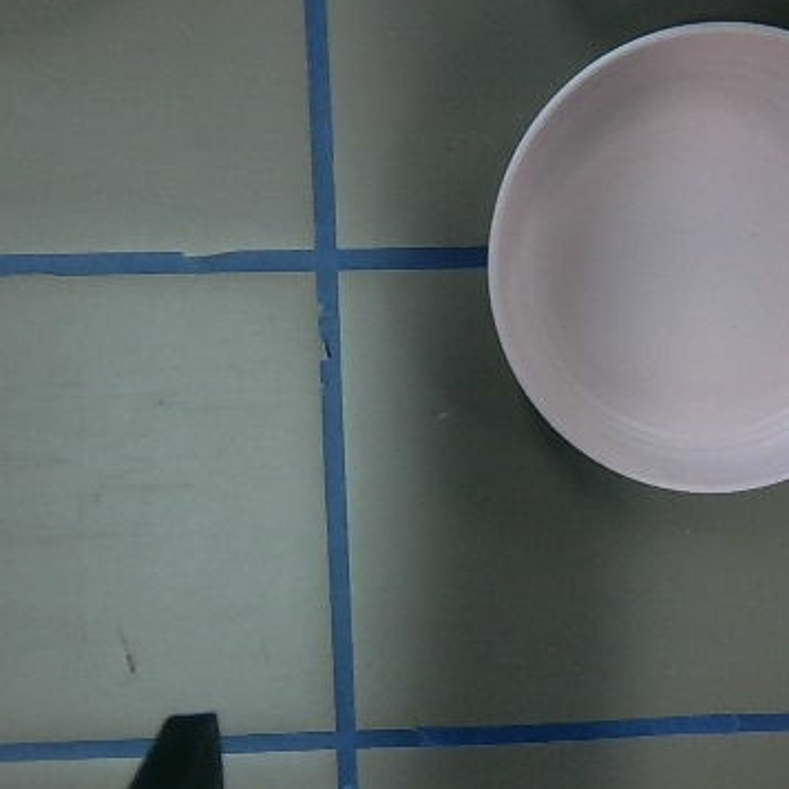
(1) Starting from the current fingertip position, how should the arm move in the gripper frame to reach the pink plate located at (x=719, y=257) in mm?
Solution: right by 109, up by 71, forward by 319
